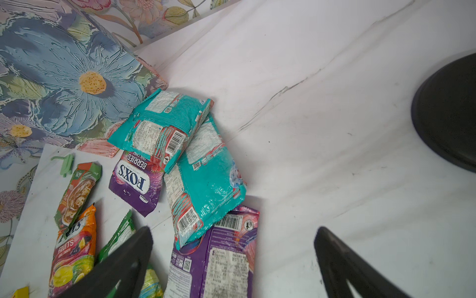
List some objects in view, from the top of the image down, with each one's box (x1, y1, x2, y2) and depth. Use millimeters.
- teal candy bag: [108, 89, 214, 172]; 267 mm
- teal candy bag: [164, 114, 246, 250]; 216 mm
- purple candy bag: [109, 151, 163, 217]; 298 mm
- green plastic clip: [51, 154, 74, 177]; 464 mm
- green and brown snack packet: [54, 162, 102, 233]; 401 mm
- purple candy bag: [164, 205, 260, 298]; 193 mm
- orange candy bag: [48, 205, 96, 298]; 318 mm
- green candy bag: [97, 210, 163, 298]; 237 mm

